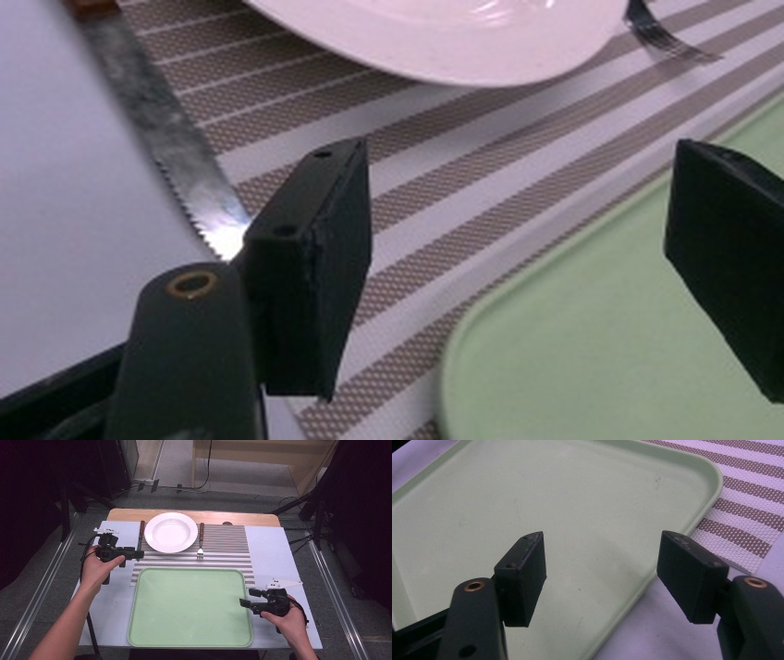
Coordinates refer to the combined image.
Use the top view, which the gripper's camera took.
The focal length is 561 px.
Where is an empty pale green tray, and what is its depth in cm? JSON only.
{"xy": [640, 376], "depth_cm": 19.9}
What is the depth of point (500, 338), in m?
0.18
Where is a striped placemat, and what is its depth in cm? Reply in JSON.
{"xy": [537, 145], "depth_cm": 23.5}
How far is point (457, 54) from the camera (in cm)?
19.5
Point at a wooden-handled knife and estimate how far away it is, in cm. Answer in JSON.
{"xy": [112, 30], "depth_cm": 17.8}
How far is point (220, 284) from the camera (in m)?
0.07
